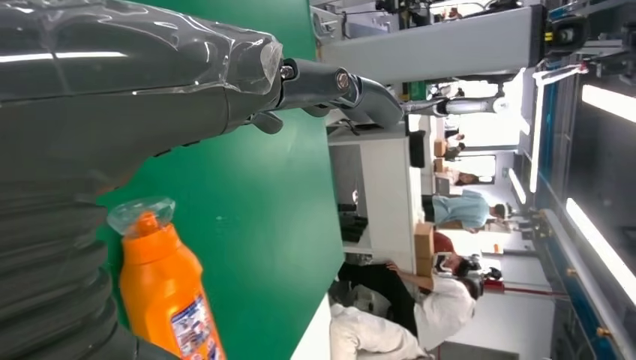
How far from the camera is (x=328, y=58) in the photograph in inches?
59.85
